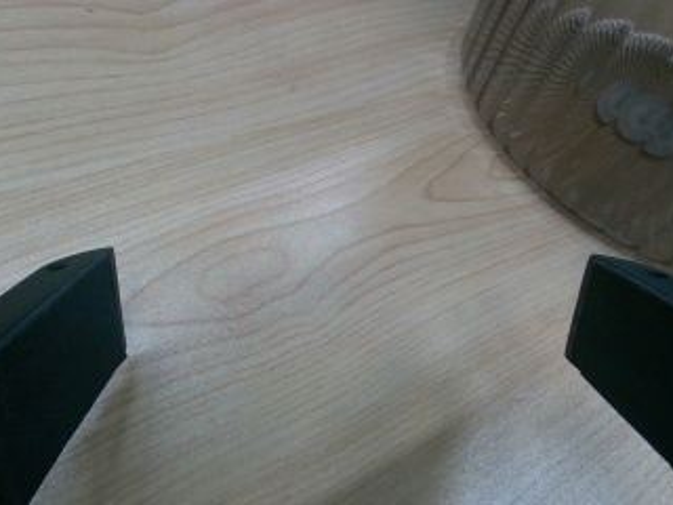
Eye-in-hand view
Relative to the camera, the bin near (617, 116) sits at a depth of 13 centimetres.
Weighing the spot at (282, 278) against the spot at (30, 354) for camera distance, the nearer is the spot at (30, 354).
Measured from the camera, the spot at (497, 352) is 12 centimetres away.
